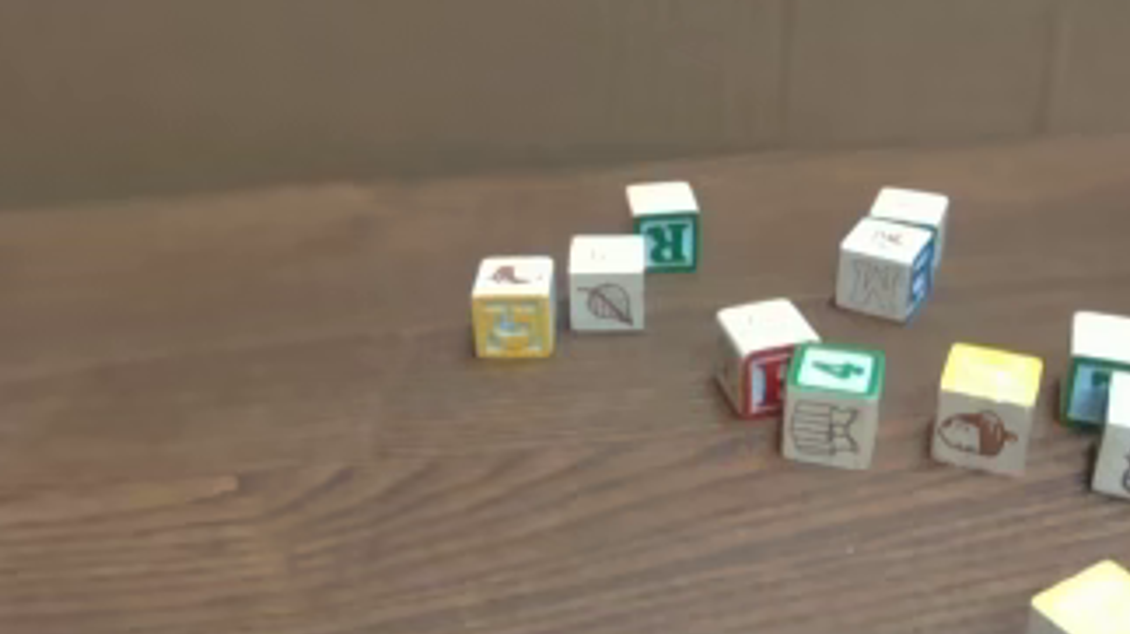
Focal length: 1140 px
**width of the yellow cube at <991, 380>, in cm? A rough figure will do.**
3 cm.

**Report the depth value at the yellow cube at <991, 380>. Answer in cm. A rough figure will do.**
38 cm.

